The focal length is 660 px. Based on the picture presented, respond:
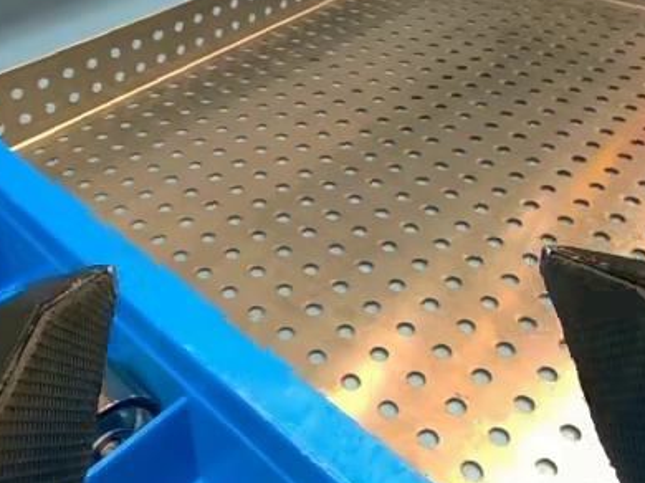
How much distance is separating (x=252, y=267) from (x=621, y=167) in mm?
189

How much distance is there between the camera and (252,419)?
153 millimetres

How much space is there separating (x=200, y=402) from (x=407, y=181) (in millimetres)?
184

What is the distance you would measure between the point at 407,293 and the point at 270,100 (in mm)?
167

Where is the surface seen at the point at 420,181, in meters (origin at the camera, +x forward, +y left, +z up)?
(0.325, -0.048, 0.030)

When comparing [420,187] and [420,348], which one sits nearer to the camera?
[420,348]

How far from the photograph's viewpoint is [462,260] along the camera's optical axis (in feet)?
0.921

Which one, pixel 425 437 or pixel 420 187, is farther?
pixel 420 187

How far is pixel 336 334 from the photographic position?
0.822 feet

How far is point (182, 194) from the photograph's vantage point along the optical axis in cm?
31.6

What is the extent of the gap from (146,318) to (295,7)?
1.157ft

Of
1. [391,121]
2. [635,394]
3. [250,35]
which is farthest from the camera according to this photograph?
[250,35]

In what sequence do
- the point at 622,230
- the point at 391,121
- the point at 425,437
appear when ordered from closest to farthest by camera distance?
1. the point at 425,437
2. the point at 622,230
3. the point at 391,121

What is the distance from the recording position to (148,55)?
0.391 metres

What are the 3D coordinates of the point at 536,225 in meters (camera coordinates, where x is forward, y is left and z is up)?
(0.298, -0.094, 0.007)

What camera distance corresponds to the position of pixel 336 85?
1.291ft

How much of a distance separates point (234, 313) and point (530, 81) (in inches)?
9.56

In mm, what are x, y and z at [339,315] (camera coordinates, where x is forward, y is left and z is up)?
(258, -6, -28)

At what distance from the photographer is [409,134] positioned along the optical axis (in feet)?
1.156

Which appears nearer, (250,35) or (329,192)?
(329,192)

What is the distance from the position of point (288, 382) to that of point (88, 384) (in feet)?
0.240

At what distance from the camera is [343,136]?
35.1 centimetres

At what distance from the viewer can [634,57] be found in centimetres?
41.2
